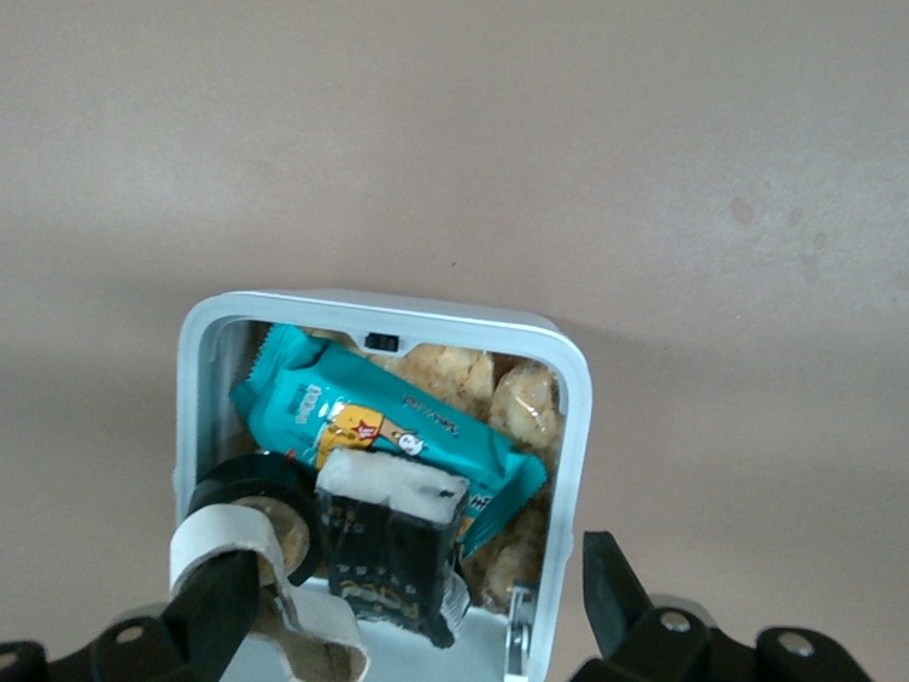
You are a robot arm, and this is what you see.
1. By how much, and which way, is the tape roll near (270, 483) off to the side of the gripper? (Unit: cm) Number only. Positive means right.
-5.7
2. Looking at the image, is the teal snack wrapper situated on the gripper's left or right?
left
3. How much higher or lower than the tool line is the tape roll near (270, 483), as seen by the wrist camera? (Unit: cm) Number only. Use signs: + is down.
-0.5
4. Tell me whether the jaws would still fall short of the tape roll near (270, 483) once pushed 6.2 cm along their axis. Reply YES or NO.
NO
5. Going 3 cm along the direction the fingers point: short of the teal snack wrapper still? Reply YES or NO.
YES
